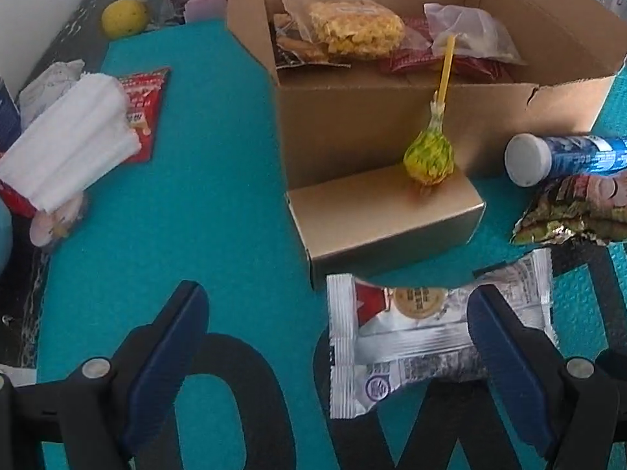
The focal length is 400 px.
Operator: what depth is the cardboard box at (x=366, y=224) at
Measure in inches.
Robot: 7.6 in
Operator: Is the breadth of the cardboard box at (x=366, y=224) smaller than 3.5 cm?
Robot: Nope
